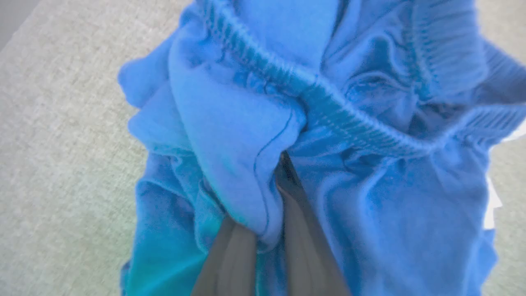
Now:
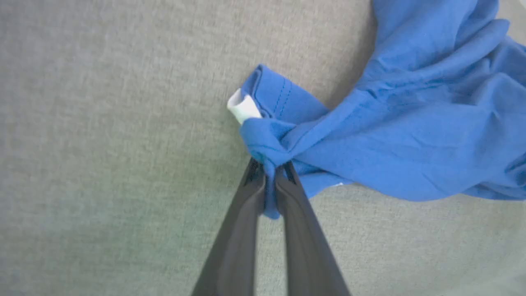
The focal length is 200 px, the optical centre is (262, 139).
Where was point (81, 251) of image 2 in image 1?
out of view
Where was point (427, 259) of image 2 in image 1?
out of view
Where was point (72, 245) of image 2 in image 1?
out of view
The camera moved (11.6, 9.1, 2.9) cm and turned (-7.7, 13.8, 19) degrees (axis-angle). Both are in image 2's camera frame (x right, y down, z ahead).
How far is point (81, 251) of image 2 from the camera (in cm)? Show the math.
In image 1: out of view, so can't triangulate
Depth by eye ~ 9.5 cm
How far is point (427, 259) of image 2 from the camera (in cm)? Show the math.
In image 1: out of view, so can't triangulate
Depth by eye ~ 17.9 cm
